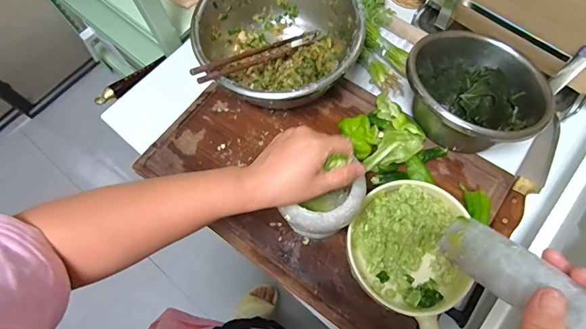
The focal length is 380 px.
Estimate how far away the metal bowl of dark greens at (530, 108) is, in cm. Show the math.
Endpoints: (412, 95), (554, 95)
Physical size ≈ 20.1 cm
Size in the image = 554 - 412 = 142 px
Depth = focal length · physical size / size in the image = 380 · 20.1 / 142 = 53.8 cm
